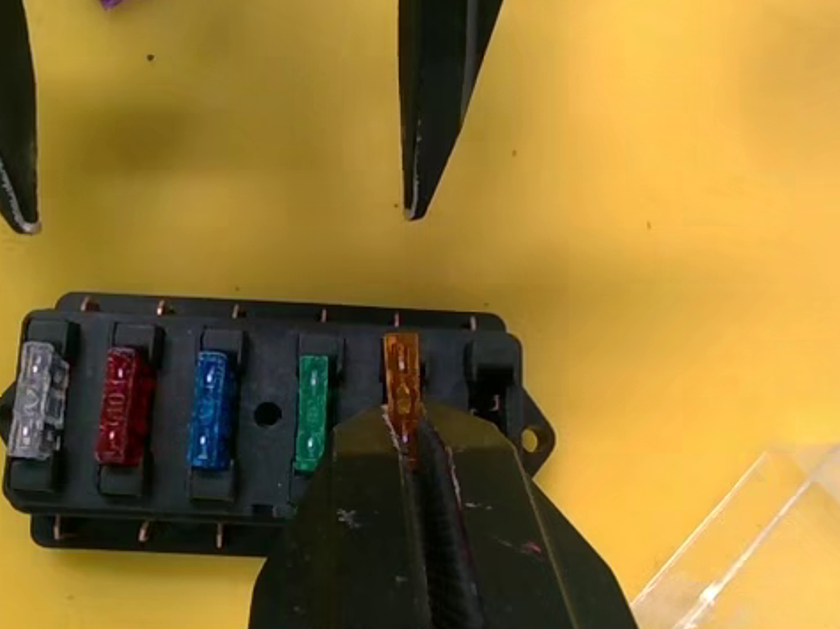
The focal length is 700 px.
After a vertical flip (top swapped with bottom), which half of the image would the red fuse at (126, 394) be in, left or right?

left

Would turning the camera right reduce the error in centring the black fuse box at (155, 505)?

no

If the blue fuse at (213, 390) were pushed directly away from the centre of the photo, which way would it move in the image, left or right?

left

